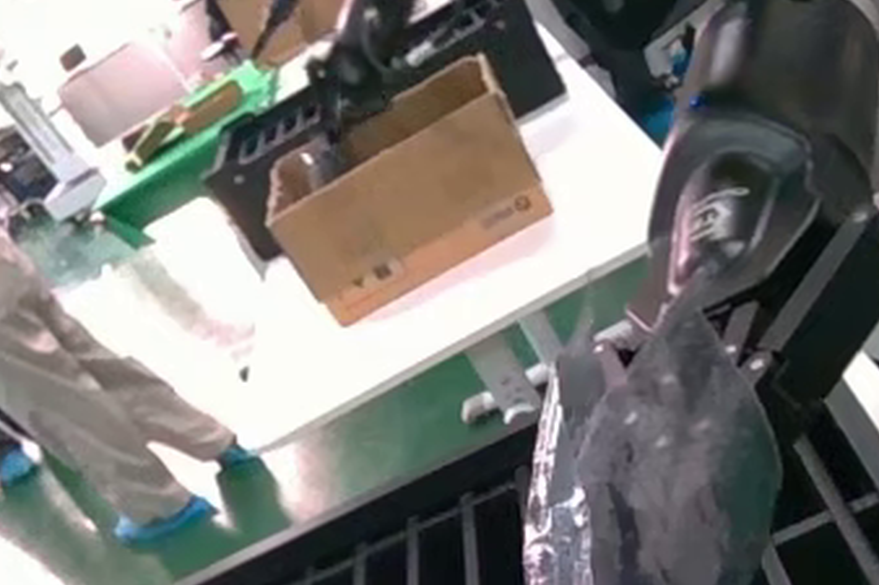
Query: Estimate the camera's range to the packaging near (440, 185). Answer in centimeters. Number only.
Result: 119.9
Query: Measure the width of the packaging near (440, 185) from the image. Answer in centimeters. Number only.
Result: 30.2
